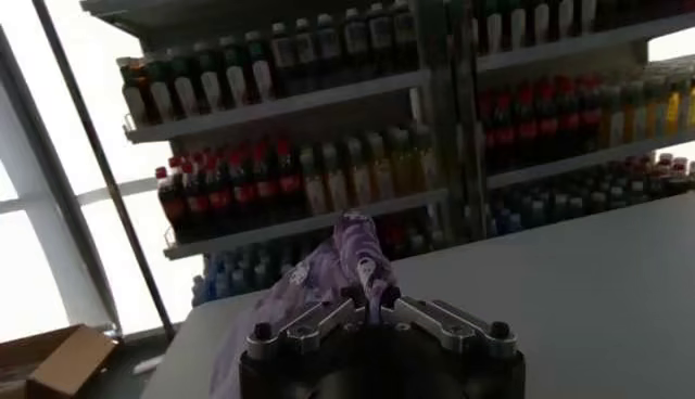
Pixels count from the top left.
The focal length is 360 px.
(1) distance camera the spot at pixel <350, 123>
(in metres) Roughly is fine.
Solution: 1.4 metres
(2) Compared to the spot at pixel <547, 281>, how much farther from the lens is the spot at pixel <32, 48> in metres? Roughly is fine.
Solution: 1.0 metres
(3) What depth does the camera see the spot at pixel <224, 142> at in metres? Roughly is fine.
Solution: 1.4 metres
(4) What distance separates the spot at pixel <140, 87> from the camera in metres? Roughly is fine.
Solution: 1.1 metres
(5) What's the camera depth reading for the spot at pixel <434, 187> in metres? Roughly is fine.
Solution: 1.1 metres
